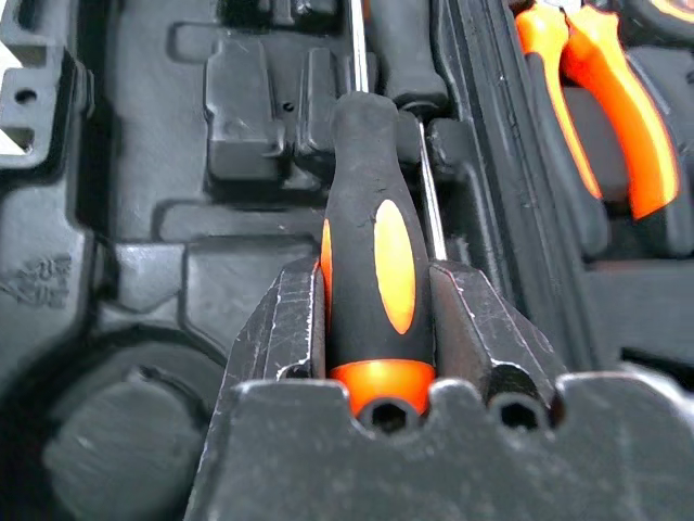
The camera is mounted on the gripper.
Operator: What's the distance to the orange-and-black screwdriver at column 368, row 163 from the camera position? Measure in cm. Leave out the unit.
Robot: 10
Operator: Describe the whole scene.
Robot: A gripper's dark, scuffed jaws are around the handle of an orange-and-black screwdriver, above a black molded tool case. Another screwdriver lies just behind it, and a tool with orange-and-black handles sits at the upper right. Much of the left side of the case is made up of empty molded recesses.
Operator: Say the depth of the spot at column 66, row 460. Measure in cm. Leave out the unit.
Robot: 9
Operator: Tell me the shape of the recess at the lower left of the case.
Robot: The recess at the lower left is round.
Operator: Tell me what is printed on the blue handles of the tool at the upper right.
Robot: The handles at the upper right are orange and black, not blue, and no printing can be made out on them.
